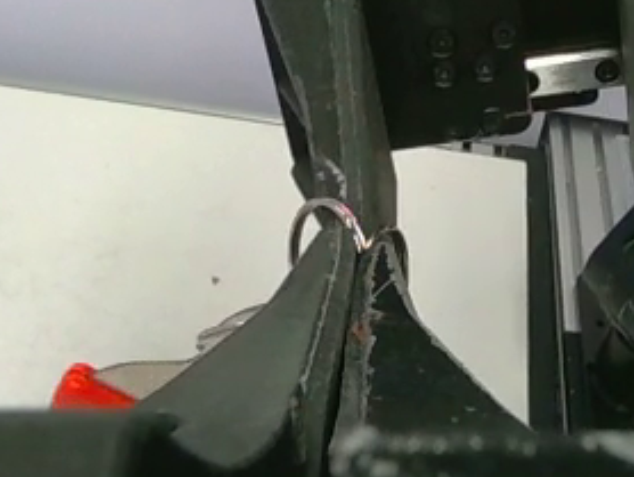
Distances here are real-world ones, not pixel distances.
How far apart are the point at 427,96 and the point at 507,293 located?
512 millimetres

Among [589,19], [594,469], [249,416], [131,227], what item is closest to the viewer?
[594,469]

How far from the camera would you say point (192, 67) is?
85.0 cm

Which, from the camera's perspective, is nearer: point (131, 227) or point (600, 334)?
point (600, 334)

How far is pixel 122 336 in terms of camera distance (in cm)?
63.7

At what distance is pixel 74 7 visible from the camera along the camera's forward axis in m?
0.823

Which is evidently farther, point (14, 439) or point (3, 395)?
point (3, 395)

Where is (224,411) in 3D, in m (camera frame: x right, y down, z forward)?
(-0.008, 0.015, 0.080)

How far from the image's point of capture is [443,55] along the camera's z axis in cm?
18.2

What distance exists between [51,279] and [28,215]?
72mm

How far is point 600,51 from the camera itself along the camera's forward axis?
18.2 cm

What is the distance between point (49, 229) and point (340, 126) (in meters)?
0.581

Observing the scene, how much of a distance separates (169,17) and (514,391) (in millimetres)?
453

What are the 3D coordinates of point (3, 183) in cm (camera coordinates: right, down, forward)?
(-25.0, -4.5, 73.8)

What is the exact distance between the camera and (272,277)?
680mm

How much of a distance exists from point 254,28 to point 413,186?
208 millimetres

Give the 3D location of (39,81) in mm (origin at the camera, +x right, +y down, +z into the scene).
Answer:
(-270, -155, 887)

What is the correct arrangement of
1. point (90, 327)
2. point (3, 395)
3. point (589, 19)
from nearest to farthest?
1. point (589, 19)
2. point (3, 395)
3. point (90, 327)

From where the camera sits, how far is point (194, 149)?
2.553ft

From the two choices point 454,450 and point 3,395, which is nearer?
point 454,450

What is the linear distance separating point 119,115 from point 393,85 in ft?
2.148

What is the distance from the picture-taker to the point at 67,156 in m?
0.766

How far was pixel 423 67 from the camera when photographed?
0.184m
